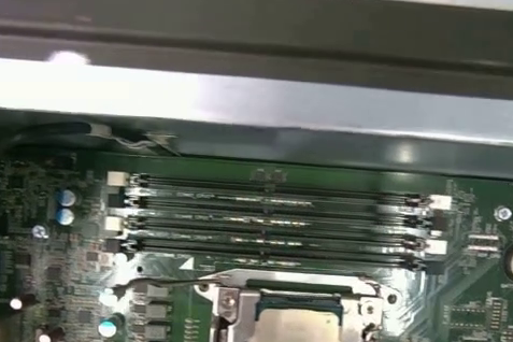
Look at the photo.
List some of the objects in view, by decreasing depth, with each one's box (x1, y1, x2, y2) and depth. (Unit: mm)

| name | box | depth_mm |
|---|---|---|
| cylindrical capacitor | [98, 314, 125, 339] | 207 |
| cylindrical capacitor | [56, 209, 75, 226] | 204 |
| cylindrical capacitor | [57, 189, 77, 208] | 203 |

